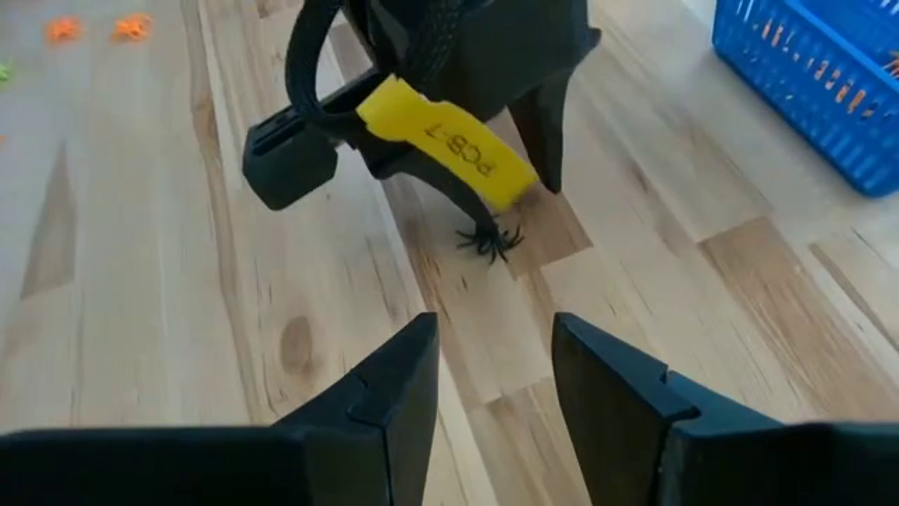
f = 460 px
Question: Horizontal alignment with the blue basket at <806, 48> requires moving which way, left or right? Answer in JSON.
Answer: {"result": "right"}

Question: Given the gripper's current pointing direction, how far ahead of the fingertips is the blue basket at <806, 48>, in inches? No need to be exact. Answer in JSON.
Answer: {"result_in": 5}

